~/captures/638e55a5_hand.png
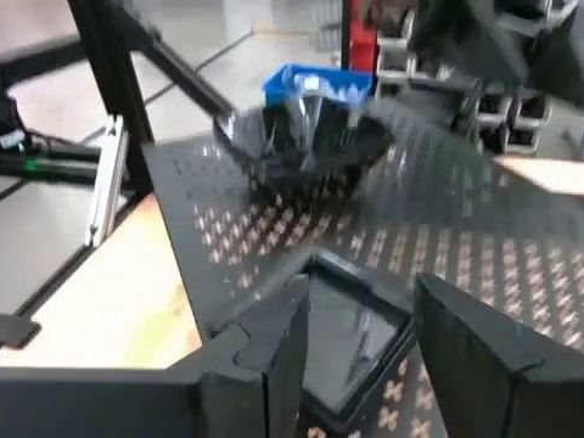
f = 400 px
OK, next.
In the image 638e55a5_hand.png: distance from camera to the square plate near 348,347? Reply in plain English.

It's roughly 16.2 cm from the lens.

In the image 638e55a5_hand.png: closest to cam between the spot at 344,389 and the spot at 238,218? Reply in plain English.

The spot at 344,389, by the look of it.

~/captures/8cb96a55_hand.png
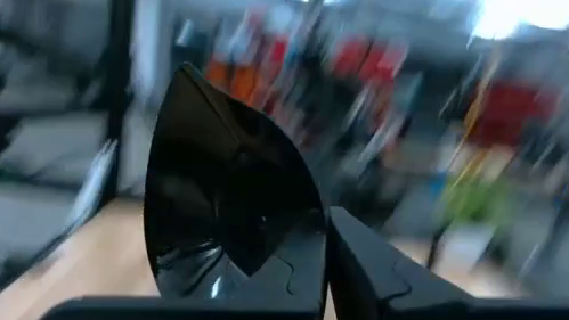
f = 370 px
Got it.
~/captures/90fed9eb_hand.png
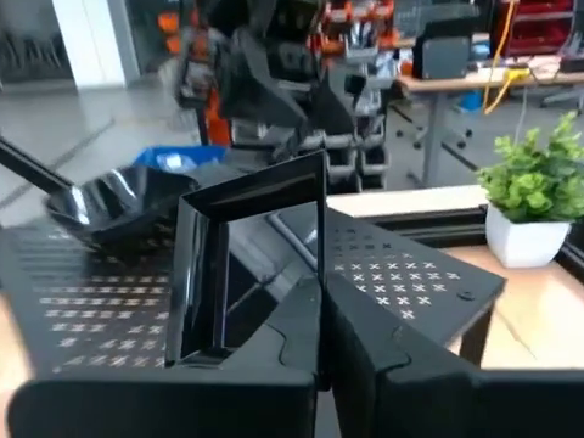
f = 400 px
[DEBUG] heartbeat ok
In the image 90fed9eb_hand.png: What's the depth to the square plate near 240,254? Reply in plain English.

Close to 13.8 cm.

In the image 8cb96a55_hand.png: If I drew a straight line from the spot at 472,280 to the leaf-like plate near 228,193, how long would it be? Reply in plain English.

Straight line: 59.1 cm.

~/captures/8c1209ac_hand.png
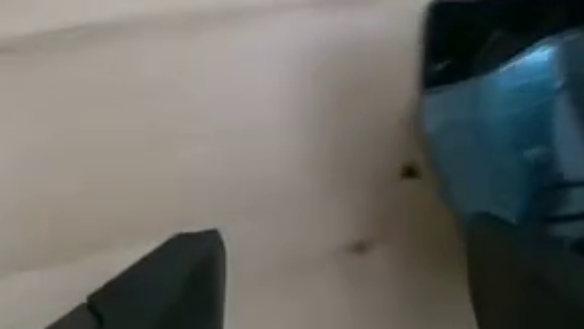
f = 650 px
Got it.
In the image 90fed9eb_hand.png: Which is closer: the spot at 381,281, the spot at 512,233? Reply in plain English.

The spot at 381,281 is in front.

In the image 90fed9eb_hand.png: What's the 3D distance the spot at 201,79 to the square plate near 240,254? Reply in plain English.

~22.3 cm

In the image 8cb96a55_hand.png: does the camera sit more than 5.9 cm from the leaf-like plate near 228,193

Yes

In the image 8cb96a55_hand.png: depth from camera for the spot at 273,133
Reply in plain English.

11.9 cm from the camera.

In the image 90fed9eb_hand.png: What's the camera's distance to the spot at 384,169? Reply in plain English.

Close to 209.5 cm.

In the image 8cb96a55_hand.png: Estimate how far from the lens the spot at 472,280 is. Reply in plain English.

59.1 cm, roughly.

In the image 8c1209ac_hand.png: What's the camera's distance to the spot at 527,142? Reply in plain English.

Depth: 12.3 cm.

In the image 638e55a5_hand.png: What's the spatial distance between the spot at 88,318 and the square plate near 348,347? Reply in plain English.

I'd say 30.9 cm.

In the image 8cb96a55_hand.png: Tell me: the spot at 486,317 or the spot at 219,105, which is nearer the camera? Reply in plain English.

Looks like the spot at 486,317.

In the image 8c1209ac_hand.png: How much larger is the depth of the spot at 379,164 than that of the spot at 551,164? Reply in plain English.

3.4 cm farther.

